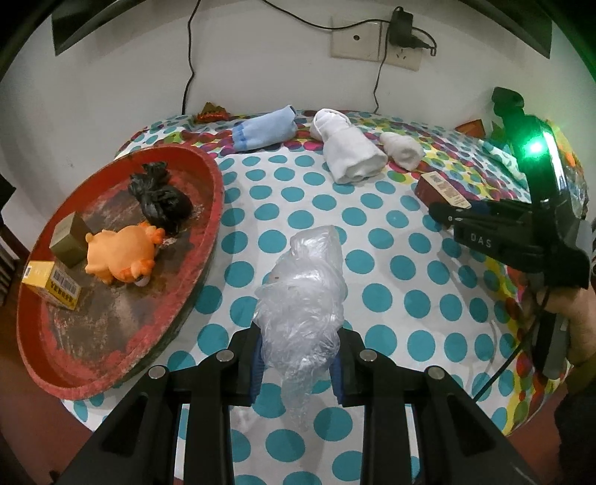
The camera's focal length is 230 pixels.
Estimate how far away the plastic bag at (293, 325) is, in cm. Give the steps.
Actual size ≈ 3.4 cm
Opposite edges: (258, 325), (339, 327)
Apparent size = √((339 − 258)² + (327 − 325)²) = 81 px
Depth = focal length × actual size / apparent size = 230 × 3.4 / 81 = 9.7 cm
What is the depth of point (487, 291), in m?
0.161
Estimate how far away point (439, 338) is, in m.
0.143
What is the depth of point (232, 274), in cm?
18.1
